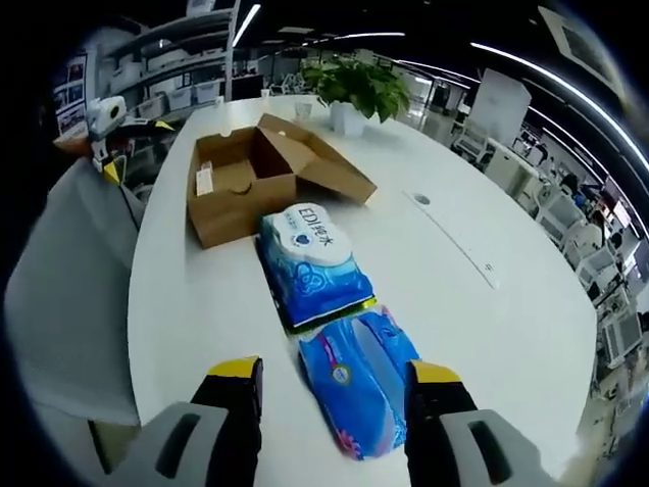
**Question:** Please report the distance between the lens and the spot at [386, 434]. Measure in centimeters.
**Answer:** ~10.9cm

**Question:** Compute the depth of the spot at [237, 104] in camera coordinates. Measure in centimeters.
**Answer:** ~116.1cm

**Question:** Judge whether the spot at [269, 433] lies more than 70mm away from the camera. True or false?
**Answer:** true

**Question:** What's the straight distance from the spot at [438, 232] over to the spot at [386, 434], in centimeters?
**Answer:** ~36.3cm

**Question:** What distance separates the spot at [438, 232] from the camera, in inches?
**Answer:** ~14.9in

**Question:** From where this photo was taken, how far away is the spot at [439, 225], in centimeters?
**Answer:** ~39.7cm

